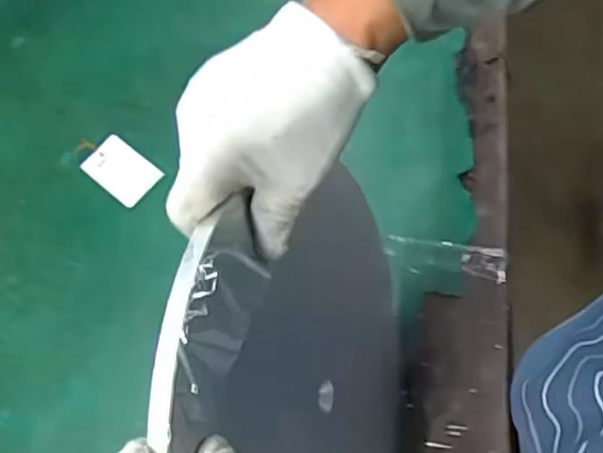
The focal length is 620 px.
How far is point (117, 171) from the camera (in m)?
0.701
